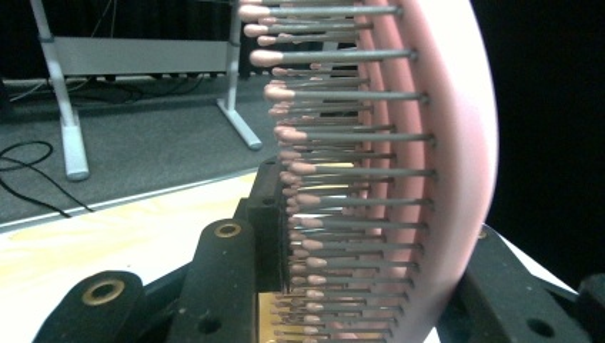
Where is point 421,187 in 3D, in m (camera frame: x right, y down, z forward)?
(0.023, 0.003, 0.060)

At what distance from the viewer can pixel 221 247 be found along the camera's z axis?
68 millimetres

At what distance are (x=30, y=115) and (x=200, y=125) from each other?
29.00 inches

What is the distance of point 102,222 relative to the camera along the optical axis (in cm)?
31.8

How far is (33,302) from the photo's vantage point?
0.751 ft

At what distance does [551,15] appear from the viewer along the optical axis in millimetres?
690

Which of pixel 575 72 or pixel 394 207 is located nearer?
pixel 394 207

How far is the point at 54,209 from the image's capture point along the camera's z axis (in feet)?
3.42

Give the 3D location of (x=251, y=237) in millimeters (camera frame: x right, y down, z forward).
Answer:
(-12, 15, 72)

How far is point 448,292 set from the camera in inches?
2.60

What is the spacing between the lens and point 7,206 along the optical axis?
1.02 metres

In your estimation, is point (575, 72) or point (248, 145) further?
point (248, 145)

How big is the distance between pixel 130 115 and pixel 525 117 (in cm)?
163.2

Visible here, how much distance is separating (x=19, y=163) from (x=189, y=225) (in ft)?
4.14

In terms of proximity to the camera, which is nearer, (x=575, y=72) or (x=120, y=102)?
(x=575, y=72)

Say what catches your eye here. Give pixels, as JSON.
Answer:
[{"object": "hairbrush", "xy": [400, 177]}]

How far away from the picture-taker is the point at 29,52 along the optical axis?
1325 mm

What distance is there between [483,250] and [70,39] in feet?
5.16
